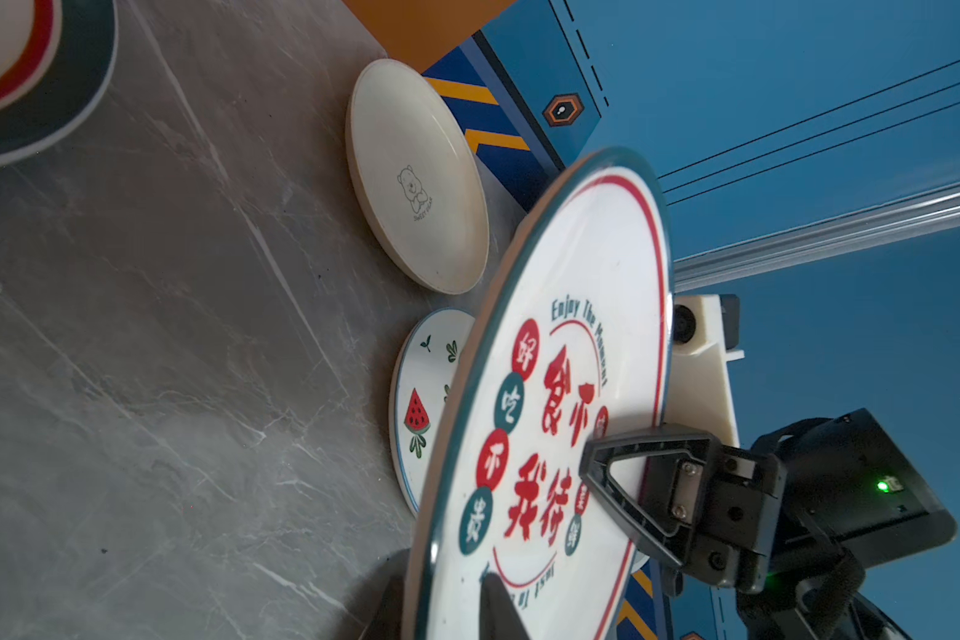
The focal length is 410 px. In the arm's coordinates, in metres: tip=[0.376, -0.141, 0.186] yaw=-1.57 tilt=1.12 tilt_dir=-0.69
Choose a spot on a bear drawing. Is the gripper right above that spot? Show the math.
Bear drawing: pixel (413, 188)
Spot straight below the gripper: (142, 551)
Offset right in the image: about 0.168 m
Offset up in the image: about 0.289 m
Image right, in the arm's axes = (cos(yaw), sin(yaw)) = (cos(-1.57), sin(-1.57)) = (0.001, -1.000)
Image up, in the arm's axes = (-sin(yaw), cos(yaw)) = (1.000, 0.001)
Move = offset right * image right + offset up * image up = 0.168 * (0.001, -1.000) + 0.289 * (1.000, 0.001) = (0.289, -0.168) m
Target = tip + move = (0.376, -0.141) + (0.289, -0.168) = (0.665, -0.309) m
Distance to move = sqrt(0.289^2 + (-0.168)^2) = 0.334 m
Lined up (within 0.02 m)? 0.334 >= 0.02, so no
